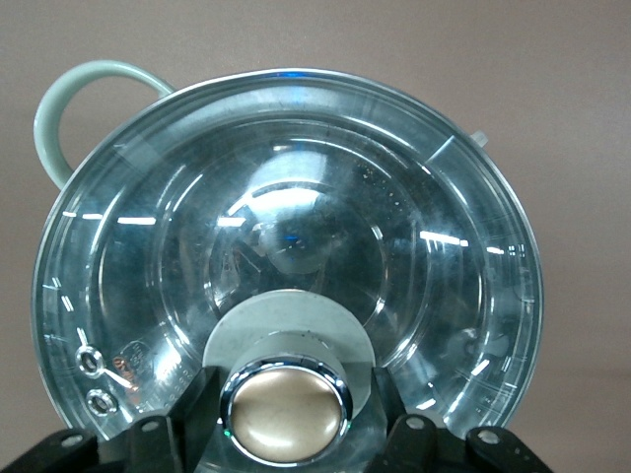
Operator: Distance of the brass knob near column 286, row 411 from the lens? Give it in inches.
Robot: Around 5.1 inches.
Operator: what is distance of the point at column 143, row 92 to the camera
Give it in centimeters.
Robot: 28.3 centimeters.
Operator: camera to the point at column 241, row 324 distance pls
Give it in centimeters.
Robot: Close to 15.0 centimeters.
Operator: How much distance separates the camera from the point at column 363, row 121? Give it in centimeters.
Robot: The point at column 363, row 121 sits about 16.8 centimeters away.
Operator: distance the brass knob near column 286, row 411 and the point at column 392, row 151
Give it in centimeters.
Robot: They're about 12.3 centimeters apart.
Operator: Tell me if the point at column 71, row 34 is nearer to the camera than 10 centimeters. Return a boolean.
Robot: False
